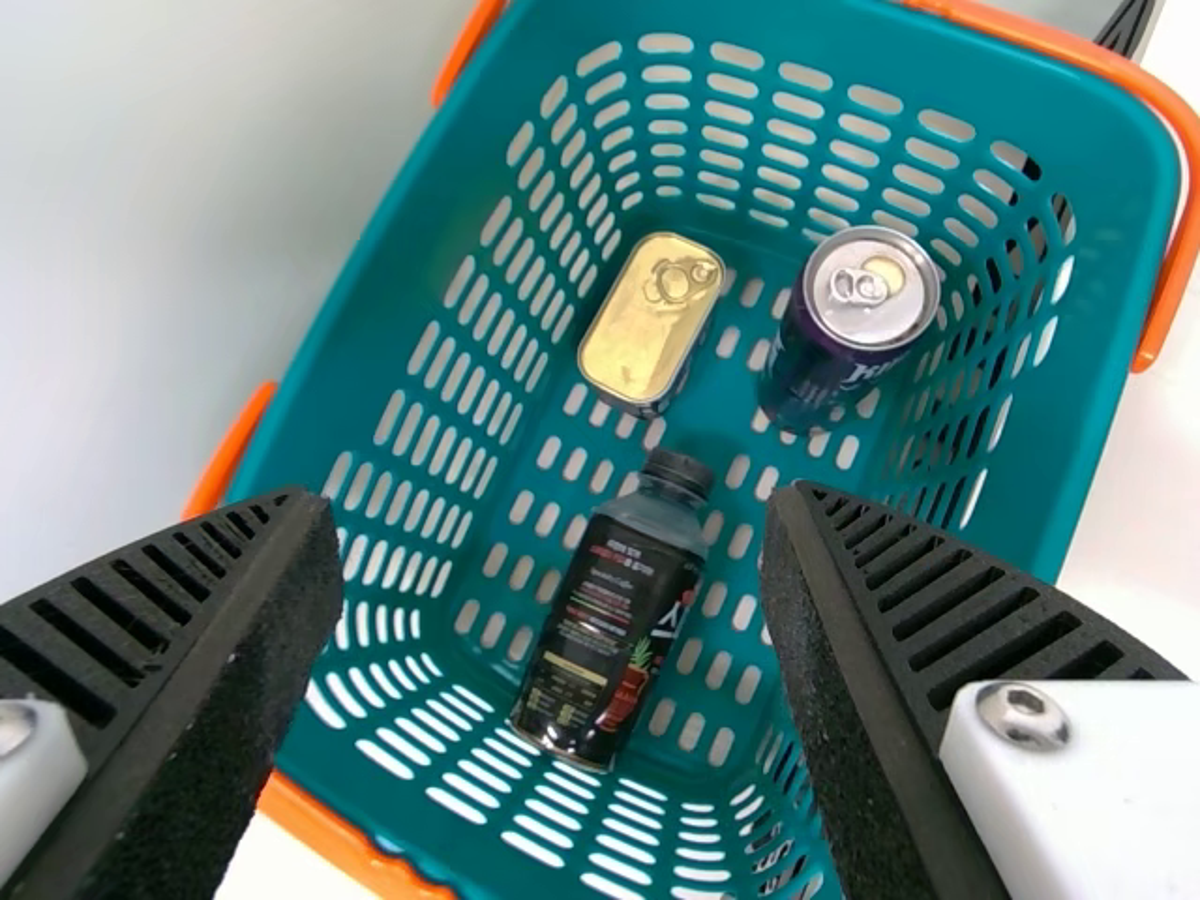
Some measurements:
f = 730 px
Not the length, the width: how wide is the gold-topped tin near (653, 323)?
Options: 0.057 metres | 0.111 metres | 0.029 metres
0.057 metres
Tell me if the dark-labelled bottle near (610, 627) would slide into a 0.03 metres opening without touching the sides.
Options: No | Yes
No
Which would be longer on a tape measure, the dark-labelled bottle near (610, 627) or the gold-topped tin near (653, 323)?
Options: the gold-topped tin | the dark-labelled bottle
the dark-labelled bottle
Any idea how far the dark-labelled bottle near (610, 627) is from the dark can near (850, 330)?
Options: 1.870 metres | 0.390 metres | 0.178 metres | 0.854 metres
0.178 metres
